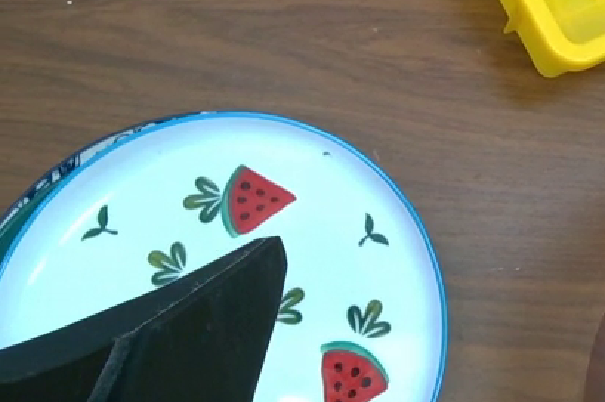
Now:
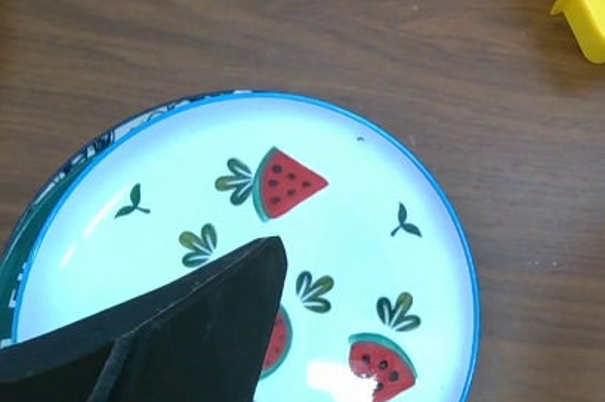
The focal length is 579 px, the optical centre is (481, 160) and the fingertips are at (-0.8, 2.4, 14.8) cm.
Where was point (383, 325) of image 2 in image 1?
[354, 333]
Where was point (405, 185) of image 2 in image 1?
[372, 197]
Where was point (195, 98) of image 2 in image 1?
[161, 120]
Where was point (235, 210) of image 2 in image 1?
[204, 227]
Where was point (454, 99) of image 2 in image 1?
[415, 115]
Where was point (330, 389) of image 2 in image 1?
[303, 399]
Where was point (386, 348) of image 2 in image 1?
[358, 355]
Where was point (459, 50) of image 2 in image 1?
[418, 69]
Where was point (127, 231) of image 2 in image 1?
[95, 252]
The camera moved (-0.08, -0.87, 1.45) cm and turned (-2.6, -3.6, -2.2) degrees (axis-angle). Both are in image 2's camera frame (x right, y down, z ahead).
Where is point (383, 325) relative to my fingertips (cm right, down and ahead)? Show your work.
Same point in image 1: (354, 333)
Lens distortion: small
Without the rotation = (354, 333) rotated by (2.6, 3.6, 2.2) degrees = (387, 299)
Parallax in y = 299 - 325 = -26 px
Pixels from centre = 299 - 160 = 139 px
Depth = (focal length * move down - pixels from centre * move ahead) / parallax = (579 * (-0.87) - 139 * 1.45) / (-26) = (-503.73 - 201.55) / (-26) = -705.28 / (-26) = 27.1 cm
Right of the camera = (x - centre x) * depth / focal length = (383 - 481) * 27.1 / 579 = -4.6 cm
Down from the camera = (y - centre y) * depth / focal length = (325 - 160) * 27.1 / 579 = 7.7 cm
From the fingertips = (right, down, depth) - fingertips = (-4.6, 7.7, 27.1) - (-0.8, 2.4, 14.8) = (-3.8, 5.3, 12.3) cm
Would closing now pinch that exact spot? no
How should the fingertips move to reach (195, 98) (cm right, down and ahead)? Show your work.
Same point in image 1: (161, 120)
Lens distortion: small, but the point shifts too little to triangulate reliably
Depth by eye: about 28.3 cm
Right of the camera = (x - centre x) * depth / focal length = (195 - 481) * 28.3 / 579 = -14.0 cm
Down from the camera = (y - centre y) * depth / focal length = (98 - 160) * 28.3 / 579 = -3.0 cm
From the fingertips = (right, down, depth) - fingertips = (-14.0, -3.0, 28.3) - (-0.8, 2.4, 14.8) = (-13.2, -5.4, 13.5) cm
Would closing now pinch that exact spot? no
